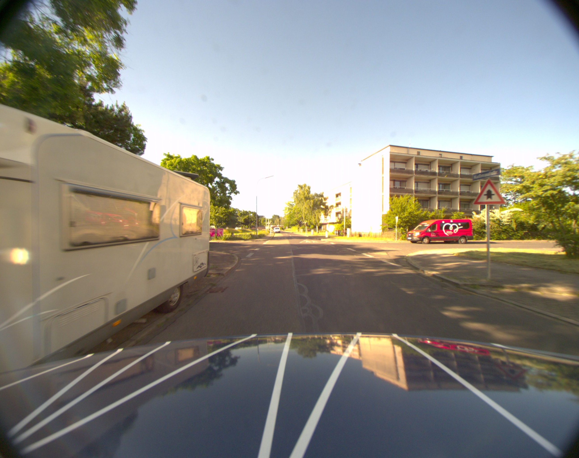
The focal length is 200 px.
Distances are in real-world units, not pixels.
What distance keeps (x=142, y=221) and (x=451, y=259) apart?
12.6 m

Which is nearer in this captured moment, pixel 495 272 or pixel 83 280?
pixel 83 280

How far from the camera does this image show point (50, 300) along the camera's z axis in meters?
1.78

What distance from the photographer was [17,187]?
1.56 meters

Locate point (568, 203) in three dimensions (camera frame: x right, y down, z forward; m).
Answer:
(11.92, -1.17, 8.72)

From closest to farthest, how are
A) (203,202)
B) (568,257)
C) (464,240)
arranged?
1. (203,202)
2. (568,257)
3. (464,240)

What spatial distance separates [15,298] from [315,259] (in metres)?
9.70

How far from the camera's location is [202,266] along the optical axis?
5.02m

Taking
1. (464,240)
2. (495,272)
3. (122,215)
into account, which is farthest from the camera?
(464,240)

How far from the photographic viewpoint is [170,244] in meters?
3.62

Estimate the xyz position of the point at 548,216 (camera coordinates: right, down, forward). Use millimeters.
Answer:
(11229, -627, 8854)

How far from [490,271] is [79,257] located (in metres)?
10.9

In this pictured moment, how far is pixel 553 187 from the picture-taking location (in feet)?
25.7

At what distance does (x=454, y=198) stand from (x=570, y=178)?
29693 mm

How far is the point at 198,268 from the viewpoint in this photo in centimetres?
474

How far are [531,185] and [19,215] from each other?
13932 millimetres

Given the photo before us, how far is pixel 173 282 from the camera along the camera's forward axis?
3.70m

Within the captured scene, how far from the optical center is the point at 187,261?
13.9ft

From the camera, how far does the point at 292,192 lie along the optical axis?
53141 millimetres

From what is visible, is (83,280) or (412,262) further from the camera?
(412,262)

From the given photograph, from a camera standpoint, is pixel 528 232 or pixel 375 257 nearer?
pixel 375 257

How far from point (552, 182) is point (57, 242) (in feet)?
49.2

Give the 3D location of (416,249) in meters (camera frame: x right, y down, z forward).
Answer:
(9.58, 1.40, 15.49)
